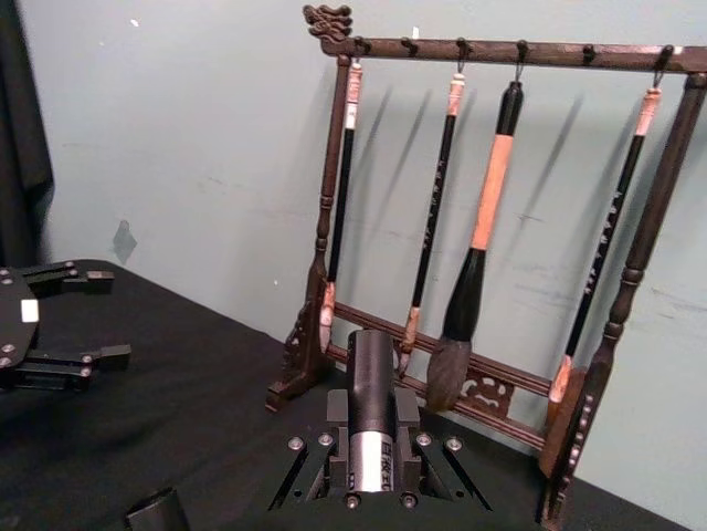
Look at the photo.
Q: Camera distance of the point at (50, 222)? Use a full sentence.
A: The estimated depth of the point at (50, 222) from the camera is 34 inches.
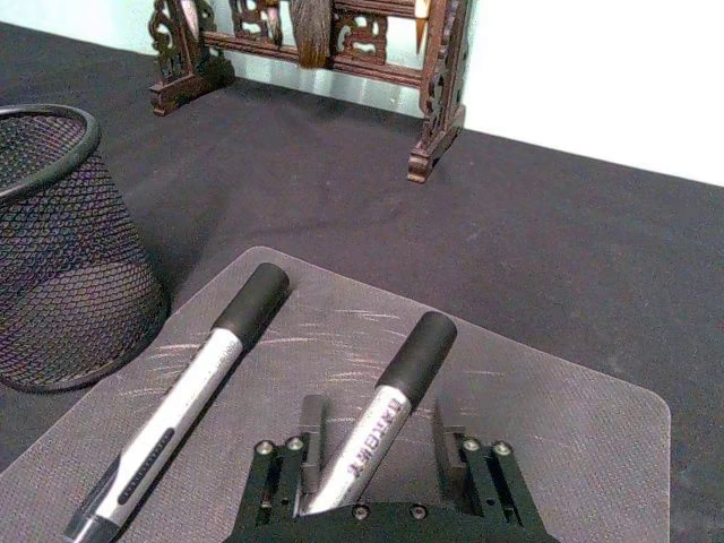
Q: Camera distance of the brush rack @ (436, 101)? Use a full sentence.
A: The estimated depth of the brush rack @ (436, 101) from the camera is 12 inches.
